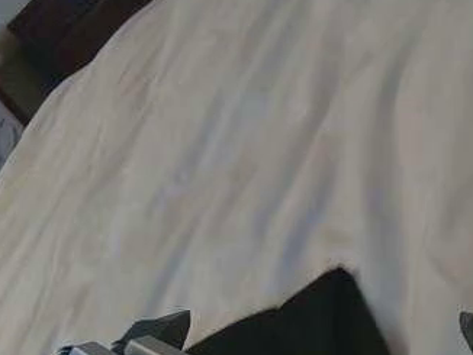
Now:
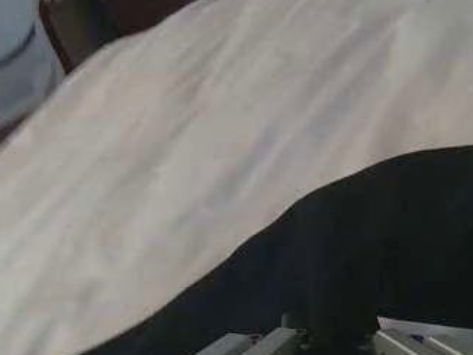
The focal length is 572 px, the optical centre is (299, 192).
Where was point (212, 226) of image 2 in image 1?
[183, 200]
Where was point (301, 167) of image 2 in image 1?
[252, 120]
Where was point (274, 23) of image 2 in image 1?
[204, 10]
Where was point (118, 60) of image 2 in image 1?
[69, 96]
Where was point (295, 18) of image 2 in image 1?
out of view
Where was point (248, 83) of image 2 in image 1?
[190, 68]
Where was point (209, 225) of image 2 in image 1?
[179, 199]
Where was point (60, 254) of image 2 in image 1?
[49, 275]
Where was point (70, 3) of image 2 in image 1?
[12, 61]
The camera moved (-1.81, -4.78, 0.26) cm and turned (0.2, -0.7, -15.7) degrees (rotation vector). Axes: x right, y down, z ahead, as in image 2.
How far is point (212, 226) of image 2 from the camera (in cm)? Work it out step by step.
Same point in image 1: (183, 200)
Lens distortion: small
With the camera's turn undone = (183, 200) rotated by (-0.2, 0.7, 15.7) degrees = (192, 171)
Shift in y = 171 - 226 = -55 px
Pixels from centre = 171 - 192 = -21 px
Depth = (focal length · move down - pixels from centre · move ahead) / shift = (572 · (-4.78) - (-21) · 0.26) / (-55) = (-2734.16 - (-5.46)) / (-55) = -2728.7 / (-55) = 49.6 cm
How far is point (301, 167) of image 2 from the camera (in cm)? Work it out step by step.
Same point in image 1: (252, 120)
Lens distortion: small
With the camera's turn undone = (252, 120) rotated by (-0.2, 0.7, 15.7) degrees = (280, 113)
Shift in y = 113 - 167 = -54 px
Pixels from centre = 113 - 192 = -79 px
Depth = (focal length · move down - pixels from centre · move ahead) / shift = (572 · (-4.78) - (-79) · 0.26) / (-54) = (-2734.16 - (-20.54)) / (-54) = -2713.62 / (-54) = 50.3 cm
